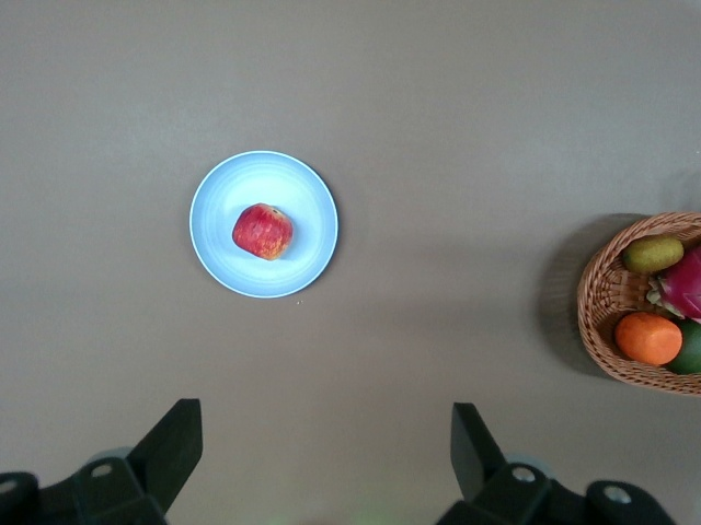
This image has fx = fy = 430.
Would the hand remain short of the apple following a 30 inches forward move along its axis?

no

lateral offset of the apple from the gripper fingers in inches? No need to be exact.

left: 4 inches

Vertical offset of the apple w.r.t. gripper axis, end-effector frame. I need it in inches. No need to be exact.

up: 3 inches

